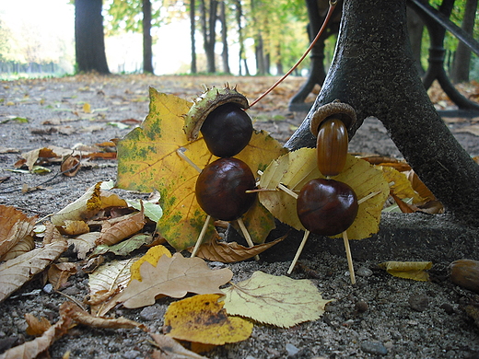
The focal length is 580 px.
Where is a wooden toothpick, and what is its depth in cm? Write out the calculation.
Position in the image: (349, 258)
Endpoints: (344, 231), (354, 283)
Size in pixels = √((354 − 344)² + (283 − 231)²) = 53 px
True size ≈ 2.7 cm
Depth = focal length × true size / size in pixels = 580 × 2.7 / 53 = 29.5 cm
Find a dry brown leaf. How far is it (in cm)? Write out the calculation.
Position in the image: (173, 281)
Endpoints: (114, 298), (230, 270)
Size in pixels = √((230 − 114)² + (298 − 270)²) = 119 px
True size ≈ 5.9 cm
Depth = focal length × true size / size in pixels = 580 × 5.9 / 119 = 28.8 cm
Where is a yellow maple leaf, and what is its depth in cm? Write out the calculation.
Position in the image: (176, 173)
Endpoints: (132, 131), (266, 234)
Size in pixels = √((266 − 132)² + (234 − 131)²) = 169 px
True size ≈ 9.2 cm
Depth = focal length × true size / size in pixels = 580 × 9.2 / 169 = 31.6 cm
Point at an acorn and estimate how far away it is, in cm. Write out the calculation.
Position in the image: (332, 135)
Endpoints: (329, 176), (334, 101)
Size in pixels = √((334 − 329)² + (176 − 101)²) = 75 px
True size ≈ 3.6 cm
Depth = focal length × true size / size in pixels = 580 × 3.6 / 75 = 27.8 cm
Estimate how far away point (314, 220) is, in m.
0.28
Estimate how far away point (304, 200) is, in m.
0.28
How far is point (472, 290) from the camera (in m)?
0.29
